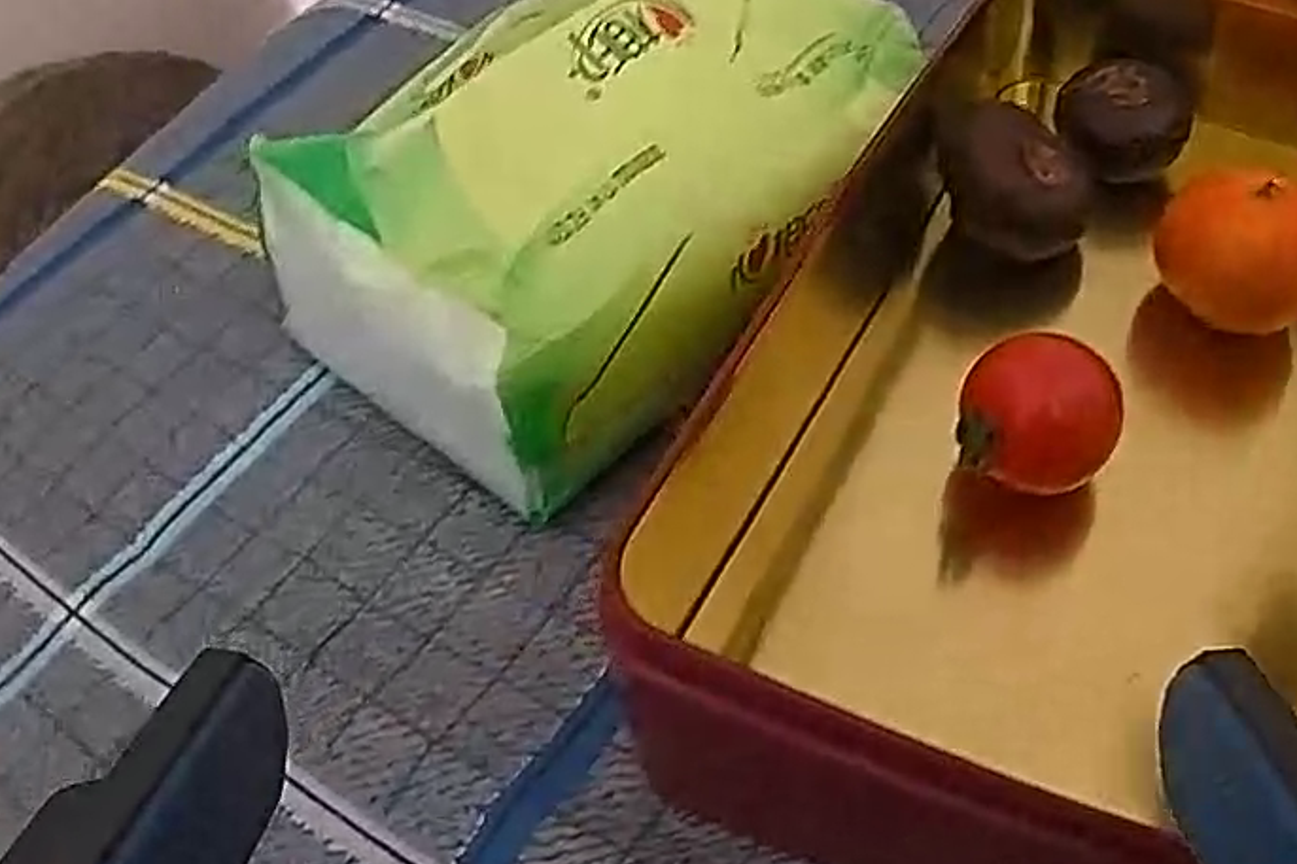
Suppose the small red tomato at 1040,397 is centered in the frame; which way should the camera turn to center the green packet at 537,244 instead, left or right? Left.
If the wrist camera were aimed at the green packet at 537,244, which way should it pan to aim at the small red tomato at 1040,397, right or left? Right.
